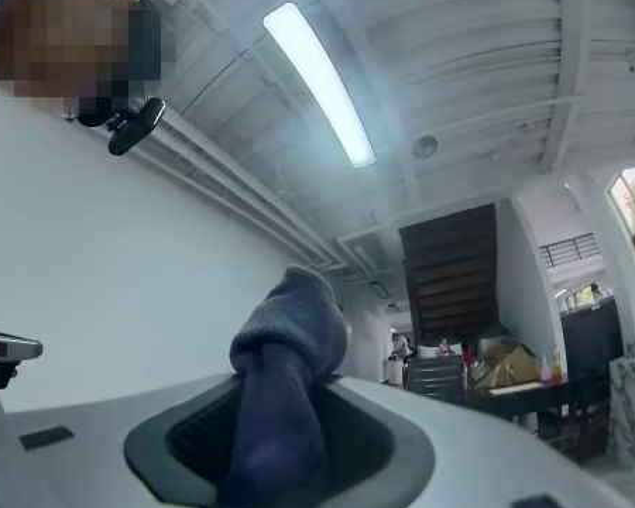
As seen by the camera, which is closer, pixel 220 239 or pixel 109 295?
pixel 109 295

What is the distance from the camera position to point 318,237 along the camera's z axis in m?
2.469

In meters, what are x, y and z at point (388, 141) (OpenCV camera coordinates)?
(0.611, -0.936, 1.694)

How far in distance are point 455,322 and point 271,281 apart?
10.021 feet

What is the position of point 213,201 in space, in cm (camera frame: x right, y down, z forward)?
(-96.7, -52.2, 184.8)

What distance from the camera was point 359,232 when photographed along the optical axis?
2501mm

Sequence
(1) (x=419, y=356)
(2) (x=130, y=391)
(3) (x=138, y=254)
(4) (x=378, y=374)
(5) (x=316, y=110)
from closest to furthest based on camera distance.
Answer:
(2) (x=130, y=391) < (3) (x=138, y=254) < (5) (x=316, y=110) < (1) (x=419, y=356) < (4) (x=378, y=374)

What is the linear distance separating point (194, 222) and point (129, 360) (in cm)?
116.9

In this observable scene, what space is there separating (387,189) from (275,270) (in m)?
1.532

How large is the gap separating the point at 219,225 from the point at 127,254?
891mm

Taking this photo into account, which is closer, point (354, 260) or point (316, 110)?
point (316, 110)

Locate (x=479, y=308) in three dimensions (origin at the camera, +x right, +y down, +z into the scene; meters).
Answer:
(2.567, 0.787, 2.963)

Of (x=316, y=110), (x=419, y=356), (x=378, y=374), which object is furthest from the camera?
(x=378, y=374)

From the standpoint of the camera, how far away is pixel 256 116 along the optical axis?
1464 millimetres

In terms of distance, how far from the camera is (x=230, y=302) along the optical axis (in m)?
1.722

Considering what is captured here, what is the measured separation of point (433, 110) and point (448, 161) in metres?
0.606

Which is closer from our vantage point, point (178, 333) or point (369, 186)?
point (178, 333)

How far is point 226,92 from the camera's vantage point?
4.138 feet

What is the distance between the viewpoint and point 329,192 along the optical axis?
90.66 inches

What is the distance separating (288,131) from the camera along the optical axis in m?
1.622

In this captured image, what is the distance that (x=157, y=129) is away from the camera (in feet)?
3.536

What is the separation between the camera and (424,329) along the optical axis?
3.472m

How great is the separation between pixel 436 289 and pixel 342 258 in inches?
59.29
